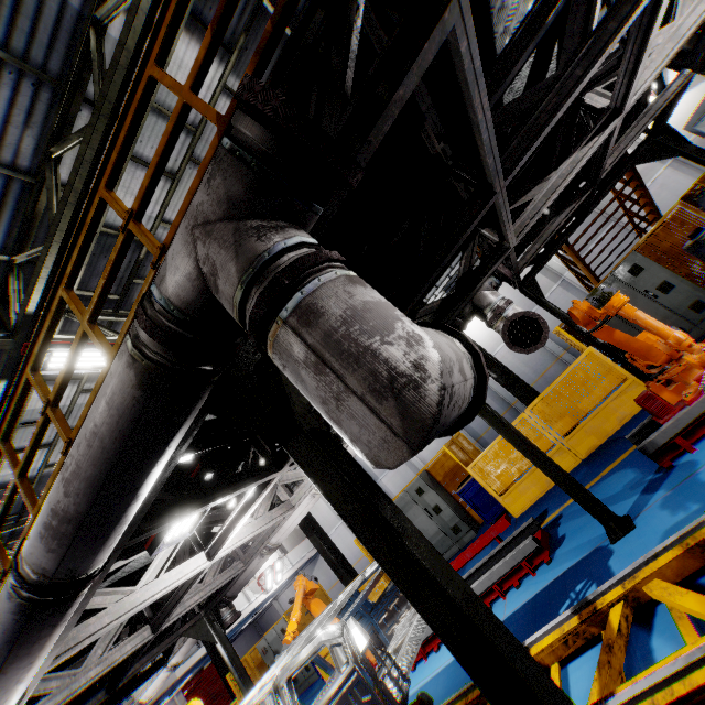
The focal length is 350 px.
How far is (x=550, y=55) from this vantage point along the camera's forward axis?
12.8 ft

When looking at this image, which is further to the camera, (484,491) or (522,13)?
(484,491)

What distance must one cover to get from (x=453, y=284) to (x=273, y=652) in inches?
868

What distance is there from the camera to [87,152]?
4.75 metres

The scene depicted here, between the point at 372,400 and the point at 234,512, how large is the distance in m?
4.61

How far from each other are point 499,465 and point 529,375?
53.7 feet

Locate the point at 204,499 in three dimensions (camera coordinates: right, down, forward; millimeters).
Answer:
(-1480, 1469, 3521)

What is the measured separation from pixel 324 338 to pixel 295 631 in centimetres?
687

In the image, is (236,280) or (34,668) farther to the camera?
(34,668)

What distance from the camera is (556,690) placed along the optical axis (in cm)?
145

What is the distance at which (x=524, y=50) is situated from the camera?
10.4 ft

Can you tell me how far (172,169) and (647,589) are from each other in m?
9.03

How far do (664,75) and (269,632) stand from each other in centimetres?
3368

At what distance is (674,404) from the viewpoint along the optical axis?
496 cm

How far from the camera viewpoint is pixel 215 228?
1.41 meters

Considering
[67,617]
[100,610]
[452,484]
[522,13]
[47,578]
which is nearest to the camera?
[47,578]

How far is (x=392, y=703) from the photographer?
2.93m

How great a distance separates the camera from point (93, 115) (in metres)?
4.66

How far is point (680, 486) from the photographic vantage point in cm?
419

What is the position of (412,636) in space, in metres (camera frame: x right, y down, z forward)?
(0.64, 3.02, 3.76)

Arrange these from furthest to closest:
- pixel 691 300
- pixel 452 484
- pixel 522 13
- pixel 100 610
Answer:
pixel 452 484, pixel 691 300, pixel 100 610, pixel 522 13

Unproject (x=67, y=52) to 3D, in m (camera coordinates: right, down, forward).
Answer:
(-3.90, -4.11, 4.83)

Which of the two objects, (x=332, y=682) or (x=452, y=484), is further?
(x=452, y=484)
